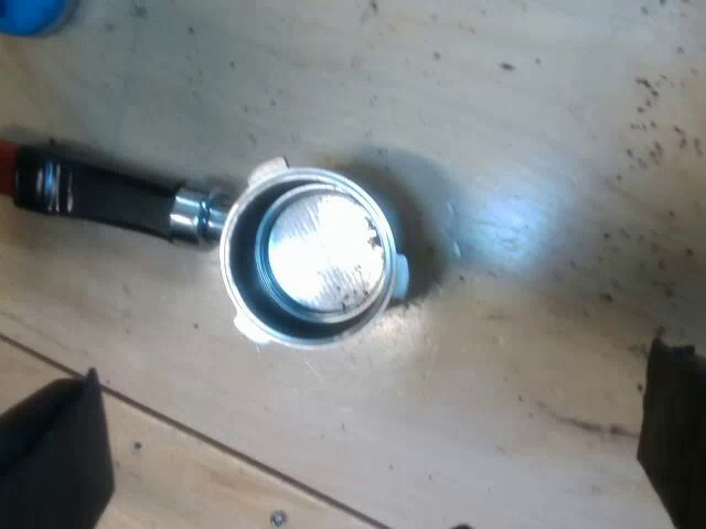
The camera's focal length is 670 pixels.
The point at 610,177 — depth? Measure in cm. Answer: The camera is 22.1 cm from the point at 610,177.
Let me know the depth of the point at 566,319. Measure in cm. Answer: Looks like 23.1 cm.
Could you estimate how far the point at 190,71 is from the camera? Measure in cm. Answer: Its depth is about 26.5 cm.
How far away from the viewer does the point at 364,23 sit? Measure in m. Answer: Close to 0.241 m.
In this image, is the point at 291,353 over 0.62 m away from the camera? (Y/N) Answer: N
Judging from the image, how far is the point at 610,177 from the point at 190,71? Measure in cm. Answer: I'd say 16.2 cm.
